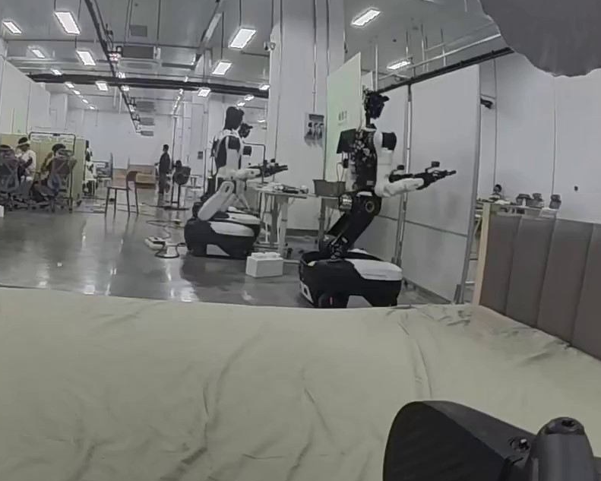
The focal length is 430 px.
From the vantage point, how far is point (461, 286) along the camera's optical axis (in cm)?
319.3

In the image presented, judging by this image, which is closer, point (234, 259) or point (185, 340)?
point (185, 340)

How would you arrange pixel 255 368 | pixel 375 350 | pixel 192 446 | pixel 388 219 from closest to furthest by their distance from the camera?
pixel 192 446
pixel 255 368
pixel 375 350
pixel 388 219

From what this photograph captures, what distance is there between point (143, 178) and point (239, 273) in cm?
448.2

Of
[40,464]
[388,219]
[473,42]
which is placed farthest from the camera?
[473,42]

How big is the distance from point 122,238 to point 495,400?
4.72m

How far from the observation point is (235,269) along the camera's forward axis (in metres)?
3.99

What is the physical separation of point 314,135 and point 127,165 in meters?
3.49

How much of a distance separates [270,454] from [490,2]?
5.921ft

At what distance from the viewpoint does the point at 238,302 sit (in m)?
3.04

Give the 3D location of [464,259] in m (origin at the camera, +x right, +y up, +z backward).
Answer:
(1.237, -0.157, -3.166)

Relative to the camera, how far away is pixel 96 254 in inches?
155.27

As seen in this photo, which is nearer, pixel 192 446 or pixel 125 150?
pixel 192 446

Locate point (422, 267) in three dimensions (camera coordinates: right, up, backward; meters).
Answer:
(1.058, -0.236, -3.722)

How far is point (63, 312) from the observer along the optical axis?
989 millimetres

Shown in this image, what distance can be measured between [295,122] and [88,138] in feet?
12.69

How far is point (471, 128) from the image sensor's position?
3047 millimetres

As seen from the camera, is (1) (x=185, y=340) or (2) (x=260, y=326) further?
(2) (x=260, y=326)

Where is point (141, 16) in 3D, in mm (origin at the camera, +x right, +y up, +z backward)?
(-3062, 4701, -7725)

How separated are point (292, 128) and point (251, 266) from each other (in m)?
3.40

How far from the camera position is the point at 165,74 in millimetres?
7869

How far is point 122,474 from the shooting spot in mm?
472

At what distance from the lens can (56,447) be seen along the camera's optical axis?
478 millimetres
